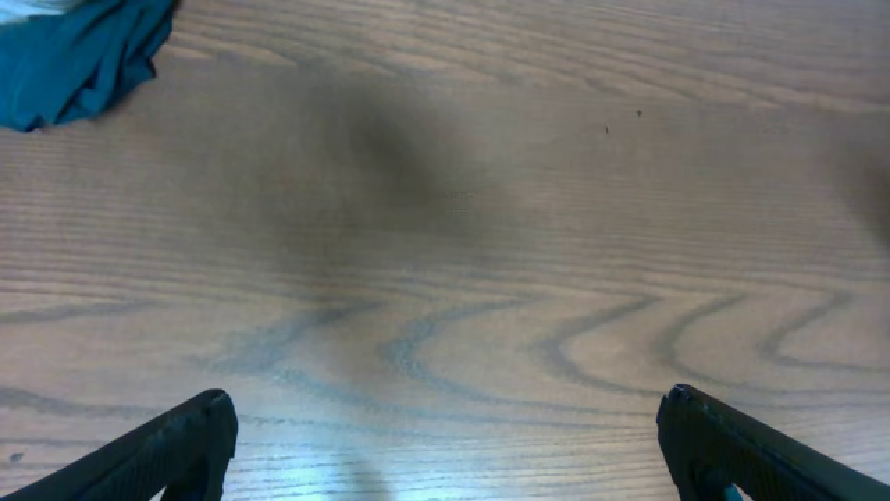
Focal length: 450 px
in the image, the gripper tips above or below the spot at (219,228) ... below
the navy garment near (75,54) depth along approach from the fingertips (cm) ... 23.8
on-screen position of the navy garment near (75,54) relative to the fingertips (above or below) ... above
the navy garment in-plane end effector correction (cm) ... 23.6 to the left, 5.9 up
